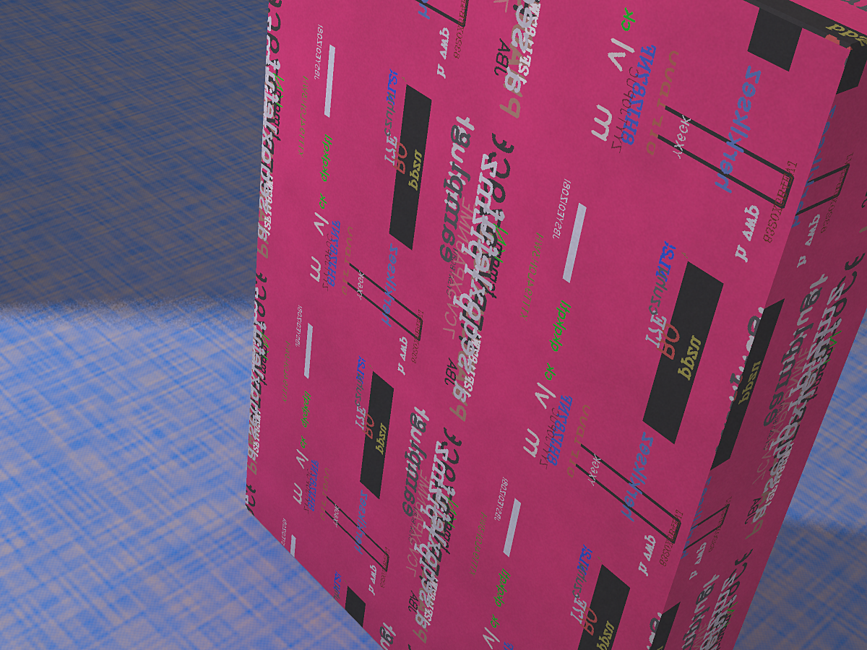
Query: what is distance of the spot at pixel (342, 400) to the camera
Use metres. Answer in JSON.
Result: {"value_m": 0.442}
Query: Depth to the spot at pixel (137, 159), please. Use metres. Answer in JSON.
Result: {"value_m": 0.741}
Query: Work out whether the spot at pixel (11, 373) or the spot at pixel (579, 534) is the more distant one. Answer in JSON.
Result: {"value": "spot at pixel (11, 373)"}
Query: What depth would a depth sensor at the camera report for the spot at pixel (787, 536), in metres? Answer in JSON.
Result: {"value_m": 0.553}
Query: Quick one: depth of the spot at pixel (456, 425), in metres? Answer in JSON.
Result: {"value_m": 0.396}
